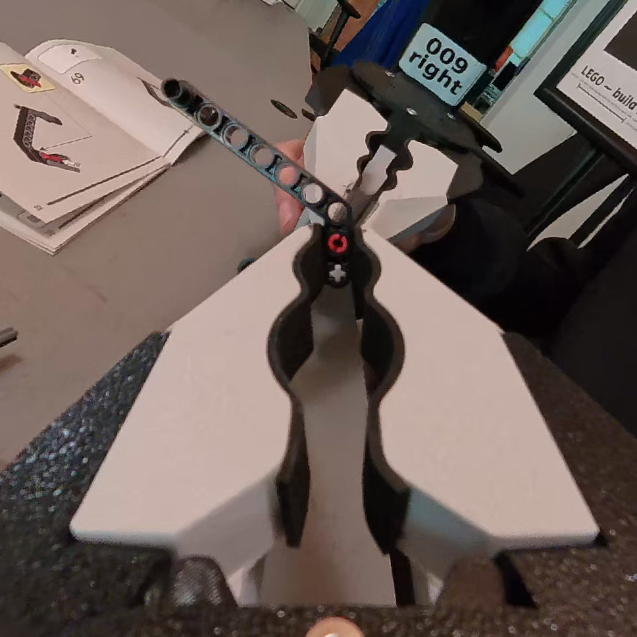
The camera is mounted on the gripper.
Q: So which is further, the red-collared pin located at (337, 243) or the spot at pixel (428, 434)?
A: The red-collared pin located at (337, 243)
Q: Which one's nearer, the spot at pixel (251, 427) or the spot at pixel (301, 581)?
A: The spot at pixel (251, 427)
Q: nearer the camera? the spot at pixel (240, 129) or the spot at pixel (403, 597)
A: The spot at pixel (240, 129)
